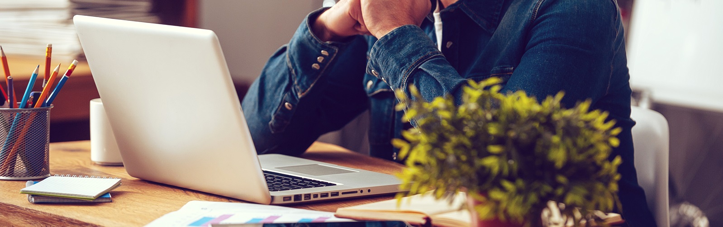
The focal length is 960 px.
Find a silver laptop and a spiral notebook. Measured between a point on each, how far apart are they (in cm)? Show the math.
Silver laptop: at (197, 119), depth ≈ 113.0 cm
Spiral notebook: at (73, 186), depth ≈ 117.2 cm
Difference across the image ≈ 18.0 cm
Depth difference = 117.2 - 113.0 = 4.2 cm
Total distance = sqrt(difference across the image^2 + depth difference^2) = sqrt(18.0^2 + 4.2^2) = 18.5 cm
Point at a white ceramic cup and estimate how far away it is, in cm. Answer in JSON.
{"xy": [102, 137], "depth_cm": 136.7}
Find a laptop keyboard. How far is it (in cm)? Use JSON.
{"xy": [291, 182], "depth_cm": 123.7}
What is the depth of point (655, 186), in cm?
138.9
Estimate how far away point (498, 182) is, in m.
0.87
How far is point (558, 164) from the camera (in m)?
0.85
